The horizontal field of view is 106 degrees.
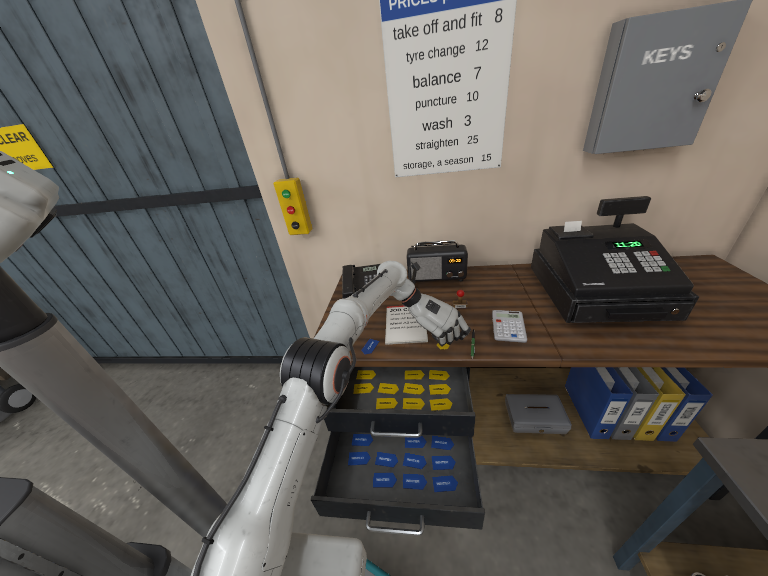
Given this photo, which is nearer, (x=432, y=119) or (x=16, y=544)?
(x=16, y=544)

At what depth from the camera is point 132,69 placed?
125.2cm

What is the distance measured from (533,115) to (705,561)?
5.290ft

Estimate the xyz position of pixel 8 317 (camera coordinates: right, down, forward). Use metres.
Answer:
(-0.332, 0.026, 0.257)

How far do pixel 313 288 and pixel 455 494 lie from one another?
3.649 feet

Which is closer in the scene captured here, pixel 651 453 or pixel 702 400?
pixel 702 400

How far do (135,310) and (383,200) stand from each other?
6.612 ft

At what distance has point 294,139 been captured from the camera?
117.0 cm

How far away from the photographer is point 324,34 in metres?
0.980

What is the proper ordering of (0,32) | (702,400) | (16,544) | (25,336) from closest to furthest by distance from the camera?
(25,336) < (16,544) < (702,400) < (0,32)

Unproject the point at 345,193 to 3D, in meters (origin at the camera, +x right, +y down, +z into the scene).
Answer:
(-0.168, -0.413, 1.269)

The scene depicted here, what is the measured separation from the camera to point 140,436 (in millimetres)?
363

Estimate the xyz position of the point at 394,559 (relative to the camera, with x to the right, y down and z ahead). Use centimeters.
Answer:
(4.3, 112.5, 120.2)

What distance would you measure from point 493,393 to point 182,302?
6.765 feet

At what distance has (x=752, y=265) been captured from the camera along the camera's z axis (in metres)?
1.148

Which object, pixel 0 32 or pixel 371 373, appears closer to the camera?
pixel 371 373

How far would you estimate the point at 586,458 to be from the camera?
1.254 meters

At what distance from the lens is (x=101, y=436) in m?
0.332

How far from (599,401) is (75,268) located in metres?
3.086

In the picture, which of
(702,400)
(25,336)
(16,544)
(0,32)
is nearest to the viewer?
(25,336)

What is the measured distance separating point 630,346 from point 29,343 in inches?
49.15

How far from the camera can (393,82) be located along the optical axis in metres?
1.030

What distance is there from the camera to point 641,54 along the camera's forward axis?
0.859 meters
